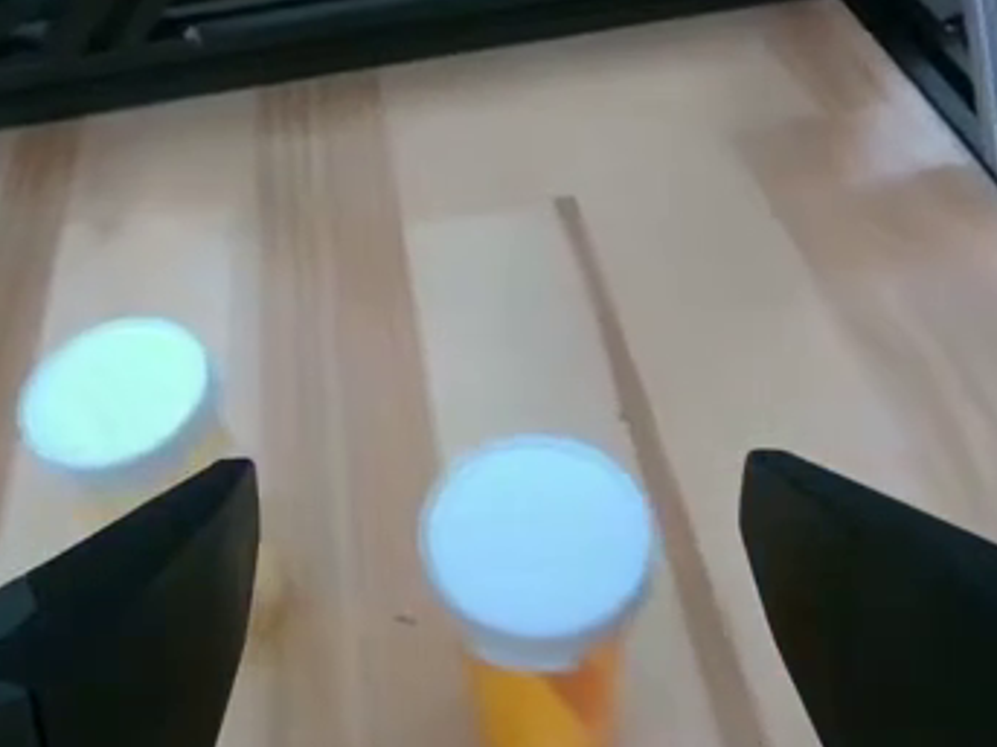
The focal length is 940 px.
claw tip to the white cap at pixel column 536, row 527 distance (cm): 0.6
